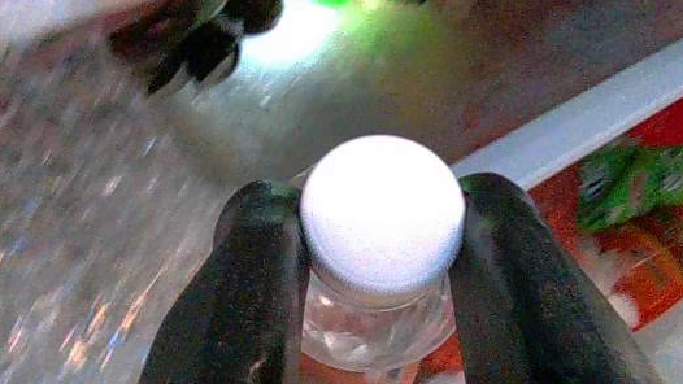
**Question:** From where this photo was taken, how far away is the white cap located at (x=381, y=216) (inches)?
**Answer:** 3.5 in

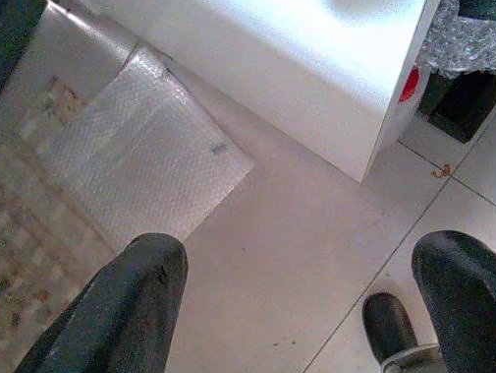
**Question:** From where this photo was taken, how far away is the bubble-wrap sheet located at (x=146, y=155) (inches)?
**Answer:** 27.9 in

